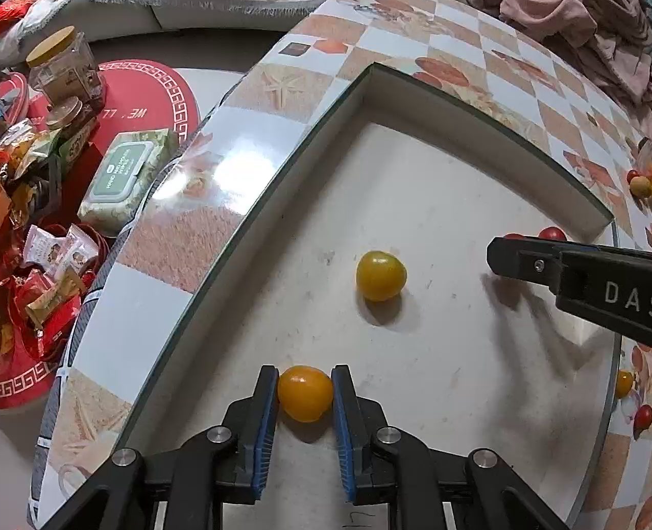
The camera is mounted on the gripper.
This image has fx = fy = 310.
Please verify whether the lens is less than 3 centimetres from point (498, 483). no
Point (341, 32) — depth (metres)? ~0.249 metres
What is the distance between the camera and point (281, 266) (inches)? ~5.8 inches
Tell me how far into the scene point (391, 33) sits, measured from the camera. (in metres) ~0.261 metres
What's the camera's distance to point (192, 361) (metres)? ~0.124 metres
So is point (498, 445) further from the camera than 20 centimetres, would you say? no
